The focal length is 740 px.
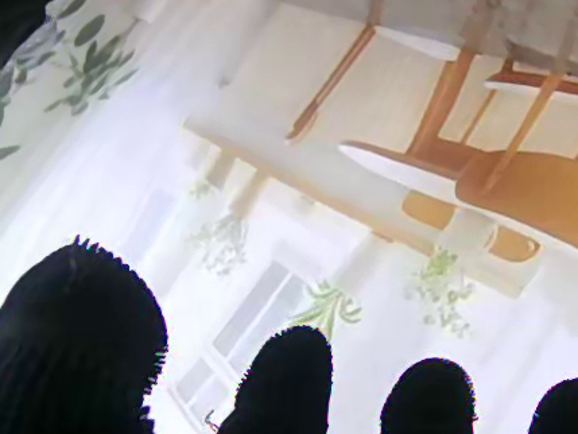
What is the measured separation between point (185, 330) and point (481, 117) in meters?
0.345

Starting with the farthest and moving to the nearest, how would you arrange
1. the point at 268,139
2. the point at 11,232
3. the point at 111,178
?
1. the point at 11,232
2. the point at 111,178
3. the point at 268,139

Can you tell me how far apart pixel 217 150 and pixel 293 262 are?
0.206 metres

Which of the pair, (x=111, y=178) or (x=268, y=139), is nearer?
(x=268, y=139)

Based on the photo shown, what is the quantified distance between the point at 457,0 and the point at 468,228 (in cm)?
16.1

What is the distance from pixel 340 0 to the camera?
66.6cm

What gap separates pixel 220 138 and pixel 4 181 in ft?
1.272

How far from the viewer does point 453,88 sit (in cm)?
62.3

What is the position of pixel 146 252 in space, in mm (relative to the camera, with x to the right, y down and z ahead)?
(-149, 39, 824)

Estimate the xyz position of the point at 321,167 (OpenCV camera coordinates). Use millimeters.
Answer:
(33, -46, 699)

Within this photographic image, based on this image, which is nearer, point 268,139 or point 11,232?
point 268,139

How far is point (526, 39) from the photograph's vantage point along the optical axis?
497 millimetres

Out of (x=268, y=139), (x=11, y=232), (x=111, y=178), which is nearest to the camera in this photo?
(x=268, y=139)

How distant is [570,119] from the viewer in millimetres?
518

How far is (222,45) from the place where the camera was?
88.2 centimetres

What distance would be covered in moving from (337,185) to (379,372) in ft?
0.680

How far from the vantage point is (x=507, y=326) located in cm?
46.8

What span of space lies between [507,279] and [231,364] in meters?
0.267

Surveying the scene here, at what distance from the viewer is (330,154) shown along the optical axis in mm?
700

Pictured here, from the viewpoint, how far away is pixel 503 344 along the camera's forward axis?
1.520ft

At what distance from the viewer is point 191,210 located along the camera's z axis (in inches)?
31.79

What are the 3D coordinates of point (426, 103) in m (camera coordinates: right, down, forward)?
(0.123, -0.100, 0.641)
